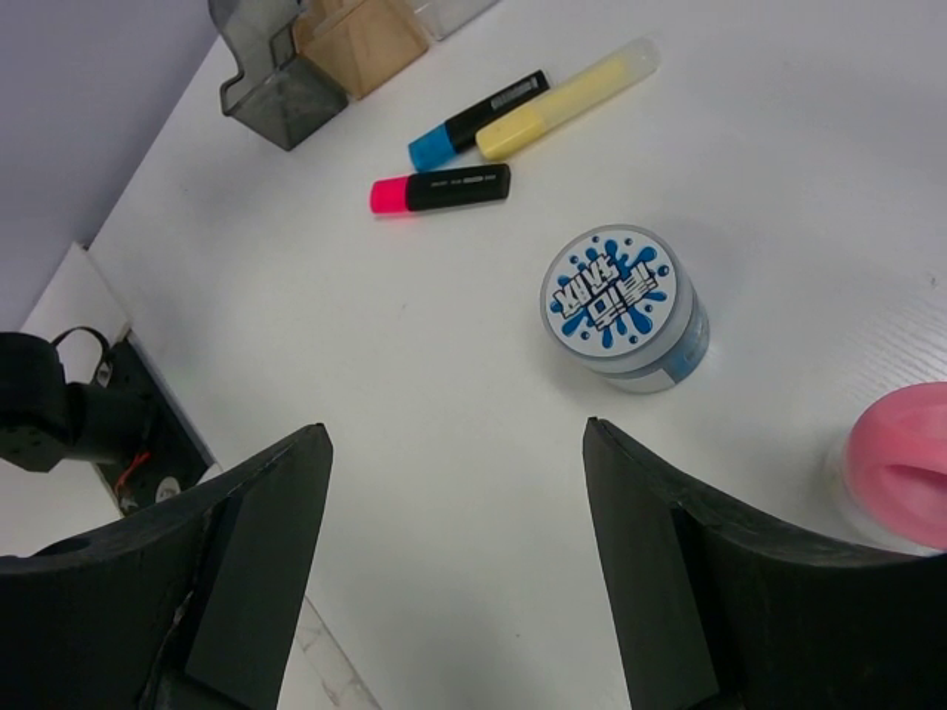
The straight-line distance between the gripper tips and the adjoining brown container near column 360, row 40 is 38.0 centimeters.
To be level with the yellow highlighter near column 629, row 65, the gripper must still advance 27.2 centimeters.
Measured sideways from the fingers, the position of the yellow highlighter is 9.7 centimeters to the right.
